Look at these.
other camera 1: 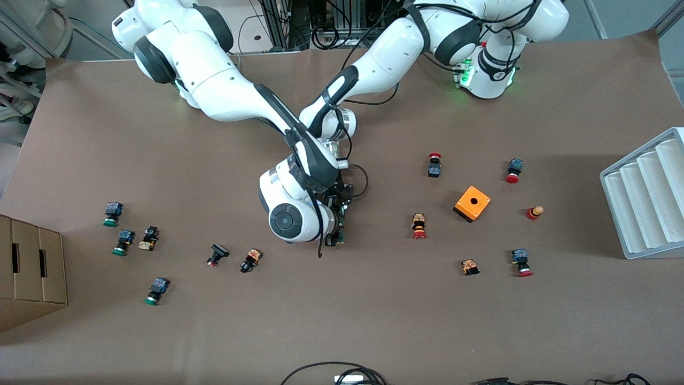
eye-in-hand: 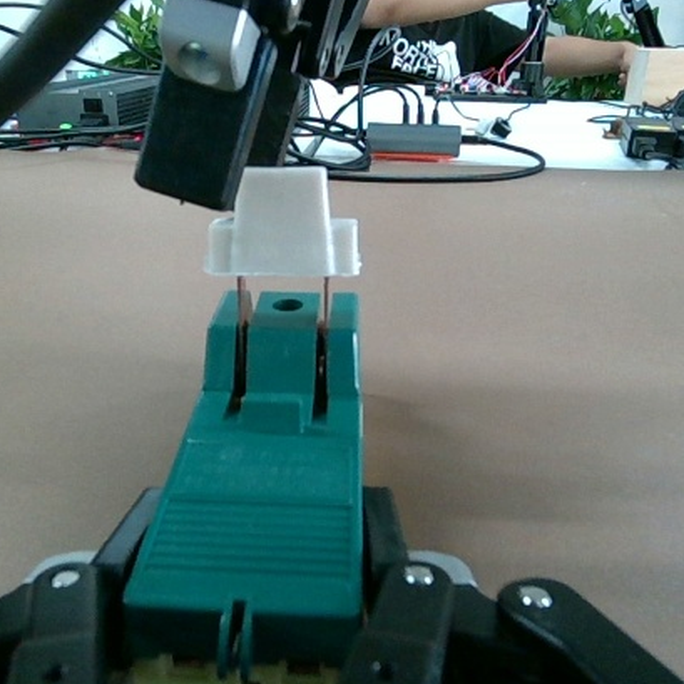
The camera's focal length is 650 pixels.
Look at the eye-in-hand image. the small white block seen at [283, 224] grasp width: 0.039 m.
